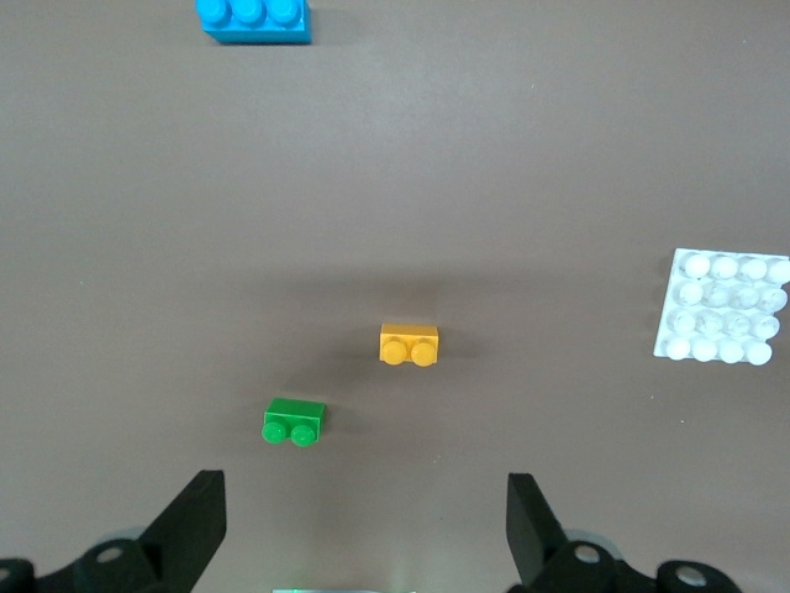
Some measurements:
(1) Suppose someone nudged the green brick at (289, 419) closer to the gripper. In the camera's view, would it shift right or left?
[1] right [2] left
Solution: [1] right
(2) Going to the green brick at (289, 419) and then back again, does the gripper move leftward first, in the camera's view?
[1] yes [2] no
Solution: [1] yes
